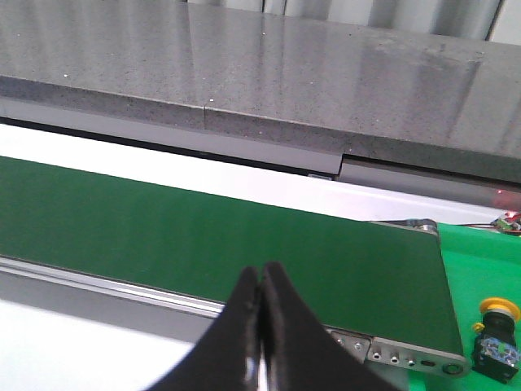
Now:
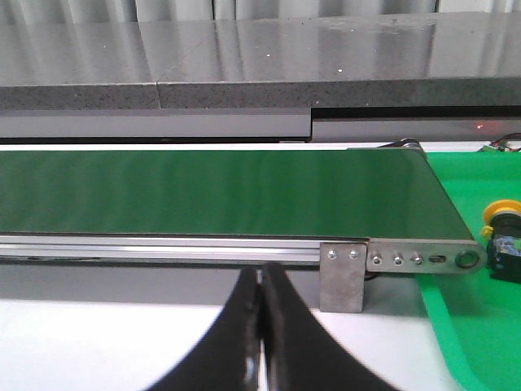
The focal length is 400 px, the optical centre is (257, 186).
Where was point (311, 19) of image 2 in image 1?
[359, 28]
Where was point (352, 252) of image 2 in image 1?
[357, 343]
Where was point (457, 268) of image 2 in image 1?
[443, 373]
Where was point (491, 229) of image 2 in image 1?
[482, 326]
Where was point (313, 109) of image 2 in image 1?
[344, 154]
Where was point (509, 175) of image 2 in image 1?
[514, 259]
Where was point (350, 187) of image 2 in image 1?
[365, 271]
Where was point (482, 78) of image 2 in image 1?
[511, 157]
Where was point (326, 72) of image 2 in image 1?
[363, 119]
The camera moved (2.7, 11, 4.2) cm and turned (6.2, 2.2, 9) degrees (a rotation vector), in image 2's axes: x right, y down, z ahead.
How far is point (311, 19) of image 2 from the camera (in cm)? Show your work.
Same point in image 1: (359, 28)
Lens distortion: small
With the camera's turn undone = (359, 28) rotated by (-6.2, -2.2, -9) degrees = (318, 65)
Disparity in y = 65 - 19 = 46 px
Pixels from centre = 65 - 186 = -121 px
Depth = (focal length * move down - pixels from centre * move ahead) / disparity = (400 * 11 - (-121) * 4.2) / 46 = (4400 - (-508.2)) / 46 = 4908.2 / 46 = 106.7 cm
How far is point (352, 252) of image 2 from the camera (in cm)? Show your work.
Same point in image 1: (357, 343)
Lens distortion: small
With the camera's turn undone = (357, 343) rotated by (-6.2, -2.2, -9) degrees = (373, 376)
Disparity in y = 376 - 252 = 124 px
Pixels from centre = 376 - 186 = 190 px
Depth = (focal length * move down - pixels from centre * move ahead) / disparity = (400 * 11 - 190 * 4.2) / 124 = (4400 - 798) / 124 = 3602 / 124 = 29.0 cm
